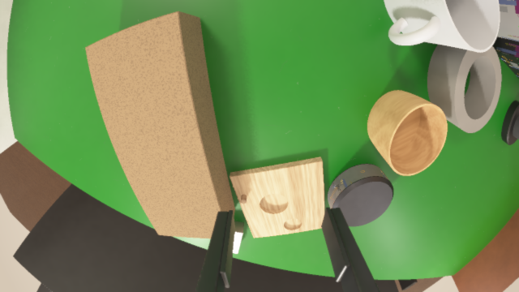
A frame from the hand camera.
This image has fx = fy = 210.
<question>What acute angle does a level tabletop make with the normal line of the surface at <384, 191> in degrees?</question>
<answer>90</answer>
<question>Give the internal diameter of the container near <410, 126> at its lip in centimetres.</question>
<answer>7.5</answer>
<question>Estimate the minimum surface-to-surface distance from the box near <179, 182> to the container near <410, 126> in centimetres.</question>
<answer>16.4</answer>
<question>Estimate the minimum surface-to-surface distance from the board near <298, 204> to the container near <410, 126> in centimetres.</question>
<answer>6.2</answer>
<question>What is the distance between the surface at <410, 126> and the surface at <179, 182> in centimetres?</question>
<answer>26.5</answer>
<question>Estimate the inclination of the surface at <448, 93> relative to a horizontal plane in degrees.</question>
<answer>90</answer>
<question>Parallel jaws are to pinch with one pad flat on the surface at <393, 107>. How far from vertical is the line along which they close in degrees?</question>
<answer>89</answer>
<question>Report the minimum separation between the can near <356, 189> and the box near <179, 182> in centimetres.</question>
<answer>12.4</answer>
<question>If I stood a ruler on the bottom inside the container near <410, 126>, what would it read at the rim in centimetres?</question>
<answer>4.7</answer>
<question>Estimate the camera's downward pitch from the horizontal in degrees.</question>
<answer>61</answer>
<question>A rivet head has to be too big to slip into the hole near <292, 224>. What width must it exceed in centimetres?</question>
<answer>2.6</answer>
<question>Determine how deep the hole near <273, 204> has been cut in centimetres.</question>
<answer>0.8</answer>
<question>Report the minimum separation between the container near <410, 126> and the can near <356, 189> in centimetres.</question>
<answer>2.0</answer>
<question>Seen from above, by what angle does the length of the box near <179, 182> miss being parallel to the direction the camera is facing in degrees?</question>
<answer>9</answer>
